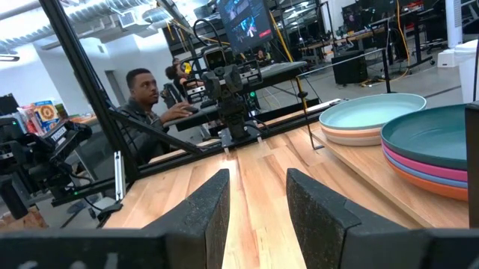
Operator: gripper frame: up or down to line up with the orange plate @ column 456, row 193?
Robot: The gripper should go down.
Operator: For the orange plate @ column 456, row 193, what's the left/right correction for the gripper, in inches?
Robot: Around 7.8in right.
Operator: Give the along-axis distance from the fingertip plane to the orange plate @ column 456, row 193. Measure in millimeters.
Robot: 101mm ahead.
